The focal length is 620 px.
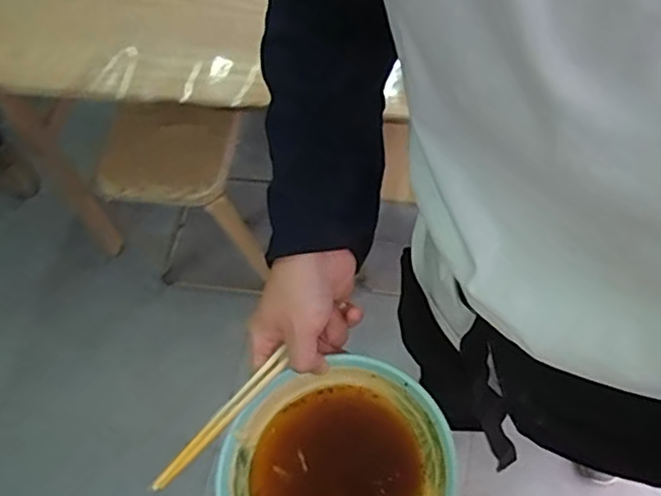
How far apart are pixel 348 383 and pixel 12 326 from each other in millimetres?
1482

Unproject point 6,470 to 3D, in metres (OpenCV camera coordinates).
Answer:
(-0.759, 0.528, 1.547)

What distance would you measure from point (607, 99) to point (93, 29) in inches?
39.53

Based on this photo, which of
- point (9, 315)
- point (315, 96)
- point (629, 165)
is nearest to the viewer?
point (629, 165)

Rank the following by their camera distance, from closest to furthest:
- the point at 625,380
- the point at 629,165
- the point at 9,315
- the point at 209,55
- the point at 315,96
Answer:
1. the point at 629,165
2. the point at 625,380
3. the point at 315,96
4. the point at 209,55
5. the point at 9,315

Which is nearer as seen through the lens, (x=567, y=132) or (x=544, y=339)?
(x=567, y=132)

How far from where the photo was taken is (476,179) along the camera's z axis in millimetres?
368

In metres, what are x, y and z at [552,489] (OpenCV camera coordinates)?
(0.483, 0.525, 1.283)

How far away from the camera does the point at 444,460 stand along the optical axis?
47.0cm

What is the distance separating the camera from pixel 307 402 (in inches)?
20.65

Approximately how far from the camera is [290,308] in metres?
0.476

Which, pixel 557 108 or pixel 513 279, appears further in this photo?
pixel 513 279

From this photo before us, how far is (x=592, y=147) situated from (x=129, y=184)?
112.6 centimetres

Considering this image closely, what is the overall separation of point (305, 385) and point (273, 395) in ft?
0.089

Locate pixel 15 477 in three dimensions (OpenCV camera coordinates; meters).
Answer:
(-0.732, 0.541, 1.532)

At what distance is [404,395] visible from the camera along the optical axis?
50.1cm

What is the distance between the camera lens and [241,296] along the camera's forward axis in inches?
65.05

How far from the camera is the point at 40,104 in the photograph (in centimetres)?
137.7

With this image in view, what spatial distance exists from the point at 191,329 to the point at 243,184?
39.2 centimetres

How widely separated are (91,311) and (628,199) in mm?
1636

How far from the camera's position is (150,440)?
5.004 feet

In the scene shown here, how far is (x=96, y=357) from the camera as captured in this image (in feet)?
5.357

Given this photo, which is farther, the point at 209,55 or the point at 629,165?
the point at 209,55
